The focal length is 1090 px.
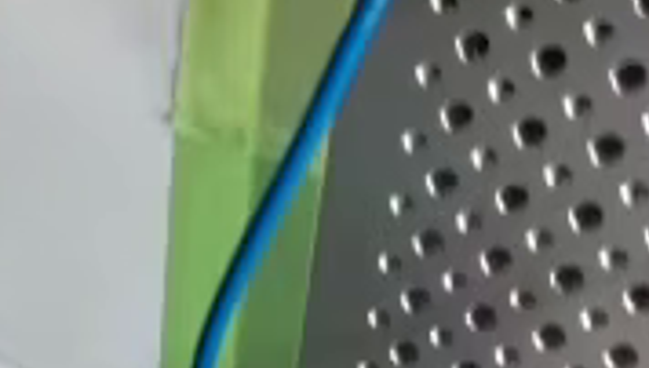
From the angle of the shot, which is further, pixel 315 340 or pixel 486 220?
pixel 315 340

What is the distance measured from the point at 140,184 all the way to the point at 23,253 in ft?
0.199

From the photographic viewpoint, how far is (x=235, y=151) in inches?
13.35

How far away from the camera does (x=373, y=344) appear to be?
1.141 feet

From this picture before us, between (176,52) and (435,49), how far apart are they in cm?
7.9

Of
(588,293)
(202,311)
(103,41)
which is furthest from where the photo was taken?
(202,311)

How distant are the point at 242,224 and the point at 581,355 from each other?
0.109 meters

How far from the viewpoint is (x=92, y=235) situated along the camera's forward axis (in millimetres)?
369

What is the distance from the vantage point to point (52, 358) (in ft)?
1.304

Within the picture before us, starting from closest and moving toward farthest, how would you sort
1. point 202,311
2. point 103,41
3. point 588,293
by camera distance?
point 588,293 < point 103,41 < point 202,311

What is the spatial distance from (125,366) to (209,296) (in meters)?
0.050

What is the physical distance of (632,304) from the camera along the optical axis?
0.317 m

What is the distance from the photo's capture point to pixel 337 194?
0.333 meters

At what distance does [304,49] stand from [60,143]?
94 mm

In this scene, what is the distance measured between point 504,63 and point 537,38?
0.011 m

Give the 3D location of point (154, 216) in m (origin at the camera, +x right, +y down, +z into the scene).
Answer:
(-0.056, 0.010, 0.358)

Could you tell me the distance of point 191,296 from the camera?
365 millimetres

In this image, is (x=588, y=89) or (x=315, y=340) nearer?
(x=588, y=89)

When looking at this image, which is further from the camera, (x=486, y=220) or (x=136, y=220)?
(x=136, y=220)

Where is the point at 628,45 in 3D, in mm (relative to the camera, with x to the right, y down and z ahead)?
(75, -34, 291)

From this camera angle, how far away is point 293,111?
12.92 inches

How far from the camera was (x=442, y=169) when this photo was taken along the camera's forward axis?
12.58 inches

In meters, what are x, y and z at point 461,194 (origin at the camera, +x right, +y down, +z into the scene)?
(0.039, 0.003, 0.320)
